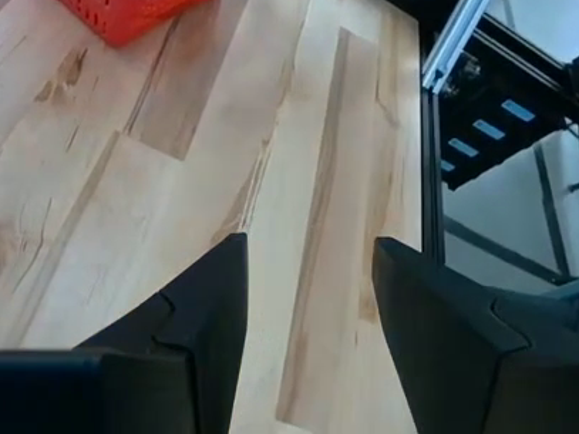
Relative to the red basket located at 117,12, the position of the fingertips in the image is lower.
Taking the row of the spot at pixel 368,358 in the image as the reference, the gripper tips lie above it.
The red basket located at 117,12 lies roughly 21.8 cm from the fingertips.
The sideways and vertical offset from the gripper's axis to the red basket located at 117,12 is 9.8 cm to the left and 5.7 cm up.
